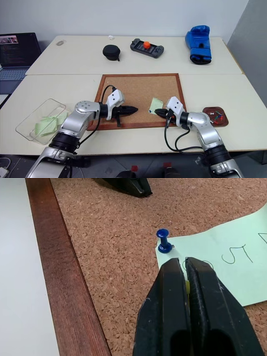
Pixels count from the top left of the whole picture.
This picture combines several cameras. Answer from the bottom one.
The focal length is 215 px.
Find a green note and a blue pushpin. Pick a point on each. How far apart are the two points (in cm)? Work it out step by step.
Green note: at (241, 260), depth ≈ 11.4 cm
Blue pushpin: at (164, 242), depth ≈ 11.7 cm
Gap across the image ≈ 4.2 cm
Depth gap = 11.7 - 11.4 = 0.3 cm
Distance = sqrt(gap across the image^2 + depth gap^2) = sqrt(4.2^2 + 0.3^2) = 4.2 cm
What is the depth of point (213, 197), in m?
0.157
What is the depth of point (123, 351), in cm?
8.6
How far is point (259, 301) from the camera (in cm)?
9.9
